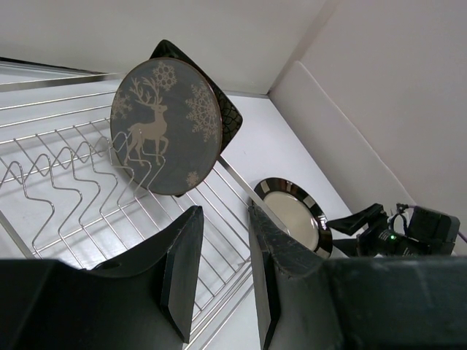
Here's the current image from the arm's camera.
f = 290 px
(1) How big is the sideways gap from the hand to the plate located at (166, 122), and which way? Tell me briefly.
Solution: From here, 10.2 cm left.
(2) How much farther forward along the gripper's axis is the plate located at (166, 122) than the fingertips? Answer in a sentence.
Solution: That'd be 27.0 cm.
